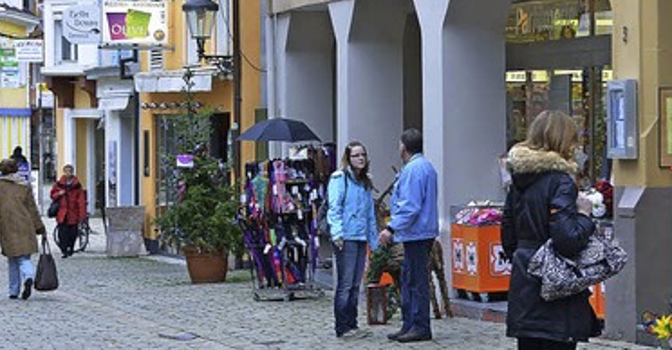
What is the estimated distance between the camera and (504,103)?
21.2 metres

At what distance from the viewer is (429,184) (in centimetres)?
1655

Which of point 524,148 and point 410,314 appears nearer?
point 524,148

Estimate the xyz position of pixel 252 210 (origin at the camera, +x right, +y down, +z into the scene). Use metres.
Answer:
(-0.95, 0.40, 22.49)

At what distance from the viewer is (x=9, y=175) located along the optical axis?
23.1 meters

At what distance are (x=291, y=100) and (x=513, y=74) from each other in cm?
512

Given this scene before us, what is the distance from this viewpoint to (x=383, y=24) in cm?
2439

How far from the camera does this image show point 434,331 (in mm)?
17787

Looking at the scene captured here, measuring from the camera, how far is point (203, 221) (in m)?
25.1

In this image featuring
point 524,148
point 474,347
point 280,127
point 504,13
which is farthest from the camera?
point 280,127

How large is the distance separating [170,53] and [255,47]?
16.2ft

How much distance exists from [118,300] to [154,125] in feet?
43.1

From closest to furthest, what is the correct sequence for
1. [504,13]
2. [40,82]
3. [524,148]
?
[524,148] → [504,13] → [40,82]

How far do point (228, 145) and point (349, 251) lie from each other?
13511 mm

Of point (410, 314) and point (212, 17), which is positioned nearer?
point (410, 314)

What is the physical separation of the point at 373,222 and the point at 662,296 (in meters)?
2.78

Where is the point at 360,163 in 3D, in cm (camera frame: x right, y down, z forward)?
(21, -10, 1732)

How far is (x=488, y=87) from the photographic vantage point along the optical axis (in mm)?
20897

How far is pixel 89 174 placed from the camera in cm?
5242

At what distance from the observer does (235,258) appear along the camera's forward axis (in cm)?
2717

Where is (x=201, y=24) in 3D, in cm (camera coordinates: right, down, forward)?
(-193, -216, 2834)

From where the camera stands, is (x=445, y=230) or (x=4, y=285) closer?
(x=445, y=230)

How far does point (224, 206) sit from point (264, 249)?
10.1 ft
